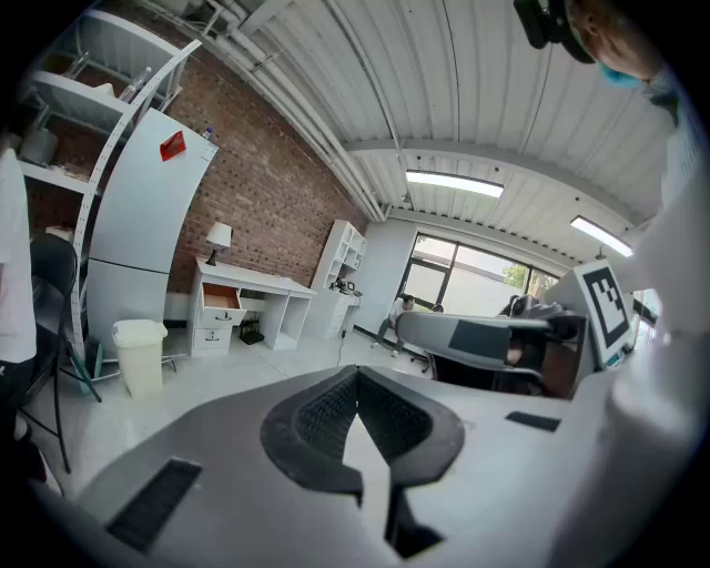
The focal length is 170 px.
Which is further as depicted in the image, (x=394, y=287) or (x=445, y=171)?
(x=394, y=287)

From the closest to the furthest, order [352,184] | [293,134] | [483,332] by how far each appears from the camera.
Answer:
[483,332] → [293,134] → [352,184]

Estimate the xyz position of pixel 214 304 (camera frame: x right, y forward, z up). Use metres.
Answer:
(-1.115, 1.087, -0.172)

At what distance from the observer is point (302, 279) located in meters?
2.694

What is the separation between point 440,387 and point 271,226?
227.8cm

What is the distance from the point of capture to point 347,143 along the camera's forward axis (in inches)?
82.66

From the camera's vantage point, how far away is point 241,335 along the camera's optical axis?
1.641 m

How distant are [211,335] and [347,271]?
308.5 centimetres

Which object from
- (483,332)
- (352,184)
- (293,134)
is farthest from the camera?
(352,184)

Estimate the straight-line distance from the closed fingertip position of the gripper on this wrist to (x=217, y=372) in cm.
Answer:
158.0

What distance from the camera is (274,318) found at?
5.772 feet

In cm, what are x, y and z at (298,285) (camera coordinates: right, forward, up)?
(-70.6, 201.7, -3.6)

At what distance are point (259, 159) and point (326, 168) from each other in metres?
1.148

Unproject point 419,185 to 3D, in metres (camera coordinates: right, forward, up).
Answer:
(1.119, 2.571, 1.695)

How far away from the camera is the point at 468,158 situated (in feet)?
4.750

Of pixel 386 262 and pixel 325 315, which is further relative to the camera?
pixel 386 262

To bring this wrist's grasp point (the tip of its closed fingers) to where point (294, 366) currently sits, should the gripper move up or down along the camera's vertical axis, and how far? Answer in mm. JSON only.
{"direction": "down", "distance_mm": 826}

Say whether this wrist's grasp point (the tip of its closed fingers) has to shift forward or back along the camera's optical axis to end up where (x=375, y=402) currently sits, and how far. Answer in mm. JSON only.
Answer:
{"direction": "back", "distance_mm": 24}

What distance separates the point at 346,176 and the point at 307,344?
8.658ft

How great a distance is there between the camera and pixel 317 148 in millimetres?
1851

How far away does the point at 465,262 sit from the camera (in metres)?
3.389

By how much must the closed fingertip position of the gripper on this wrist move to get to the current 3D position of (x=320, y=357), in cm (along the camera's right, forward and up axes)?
(-45.5, 185.9, -89.0)

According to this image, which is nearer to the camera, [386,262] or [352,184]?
[352,184]

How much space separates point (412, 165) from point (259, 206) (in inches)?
87.65

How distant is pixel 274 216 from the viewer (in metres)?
1.909

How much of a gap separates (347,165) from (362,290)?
8.301 feet

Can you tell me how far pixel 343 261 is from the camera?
2.981m
